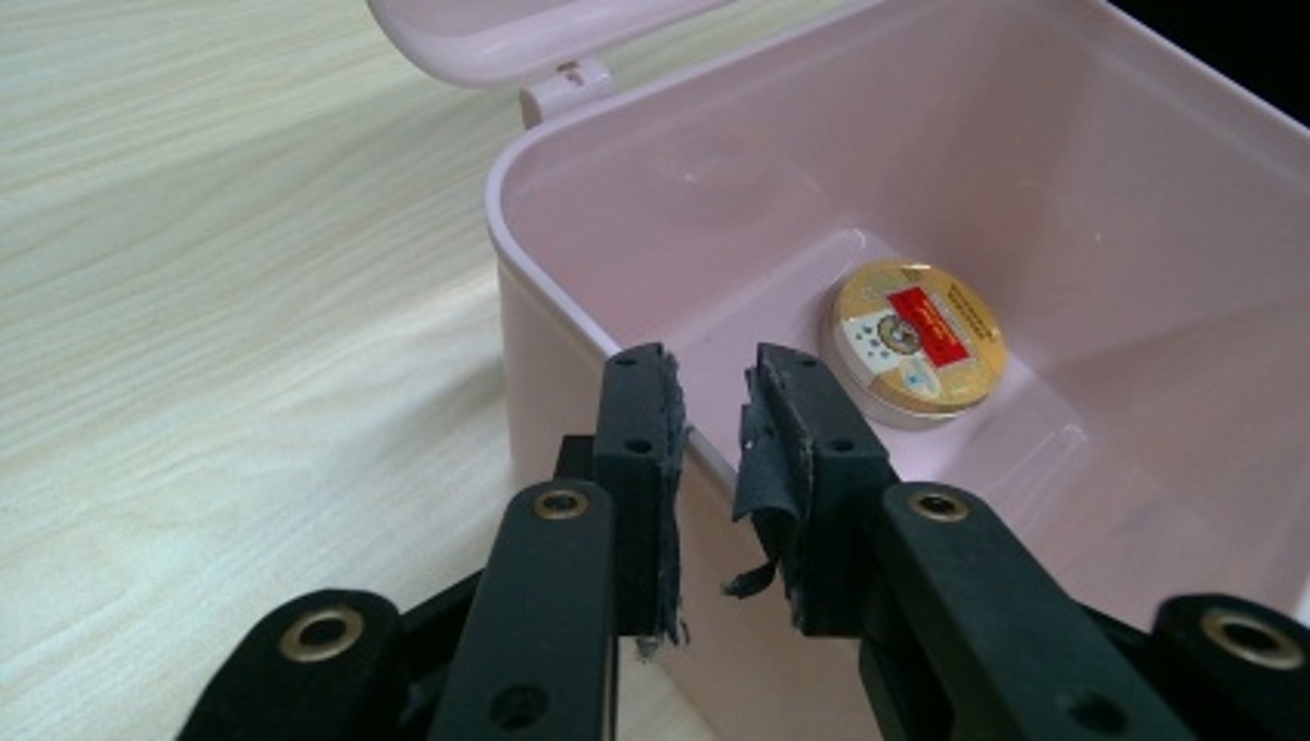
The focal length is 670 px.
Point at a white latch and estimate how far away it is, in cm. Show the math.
Position in the image: (579, 84)
Edges: (523, 106), (606, 72)
Size in the image = sqrt((606 - 523)^2 + (106 - 72)^2) = 90 px
Actual size ≈ 2.0 cm
Distance = focal length * actual size / size in the image = 670 * 2.0 / 90 = 14.9 cm
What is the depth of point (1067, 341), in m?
0.272
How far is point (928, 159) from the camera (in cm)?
27.4
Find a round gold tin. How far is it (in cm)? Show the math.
Position in the image: (912, 331)
Edges: (846, 280), (971, 405)
Size in the image = sqrt((971 - 846)^2 + (405 - 280)^2) = 177 px
Actual size ≈ 6.7 cm
Distance = focal length * actual size / size in the image = 670 * 6.7 / 177 = 25.4 cm
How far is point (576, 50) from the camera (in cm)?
15.3
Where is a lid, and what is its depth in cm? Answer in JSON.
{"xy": [480, 41], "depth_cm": 14.3}
